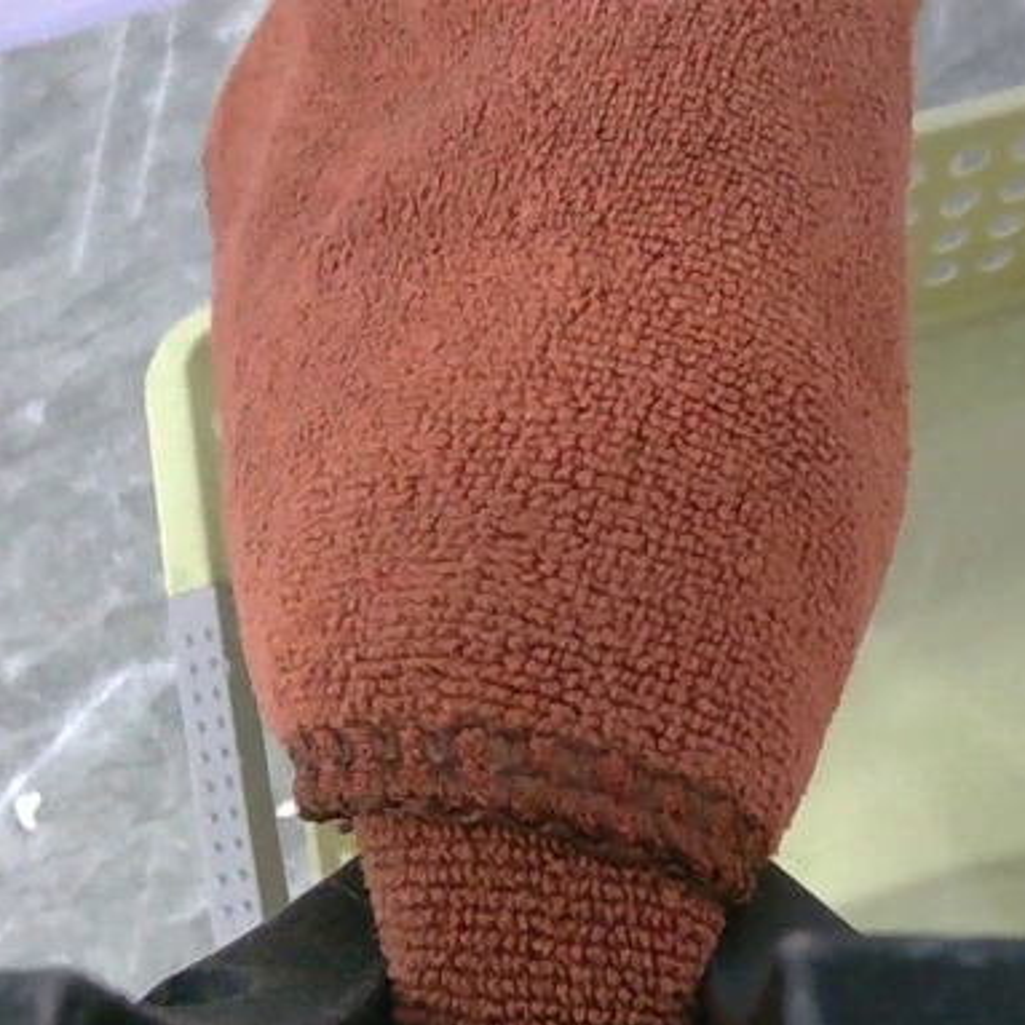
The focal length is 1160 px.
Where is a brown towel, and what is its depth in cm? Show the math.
Pixel: (557, 199)
Opposite edges: (244, 639), (857, 639)
Size in pixels = 857 - 244 = 613 px
Actual size ~ 4.9 cm
Depth = focal length * actual size / size in pixels = 1160 * 4.9 / 613 = 9.3 cm
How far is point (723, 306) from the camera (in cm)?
8.9
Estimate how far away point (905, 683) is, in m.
0.302
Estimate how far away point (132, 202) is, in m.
0.365
